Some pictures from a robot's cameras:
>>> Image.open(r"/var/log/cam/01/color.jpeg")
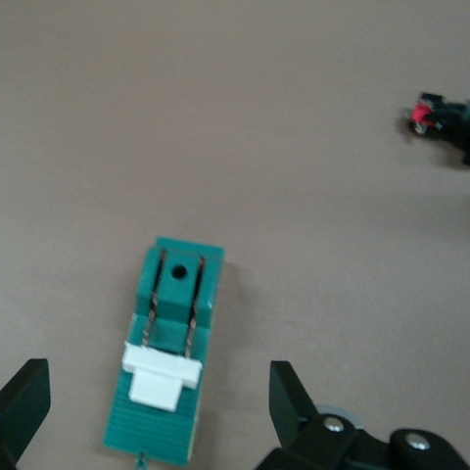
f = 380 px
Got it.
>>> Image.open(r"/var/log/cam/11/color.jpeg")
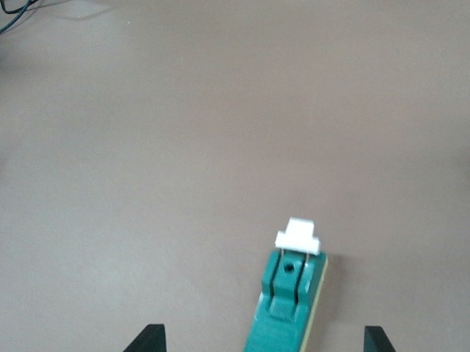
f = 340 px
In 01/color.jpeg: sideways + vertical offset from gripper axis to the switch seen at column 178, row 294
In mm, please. 8 millimeters to the right and 30 millimeters up should do it.
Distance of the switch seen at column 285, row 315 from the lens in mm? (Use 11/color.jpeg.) It's about 284 millimeters away.
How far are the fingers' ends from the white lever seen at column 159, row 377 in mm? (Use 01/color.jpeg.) Approximately 21 millimeters.
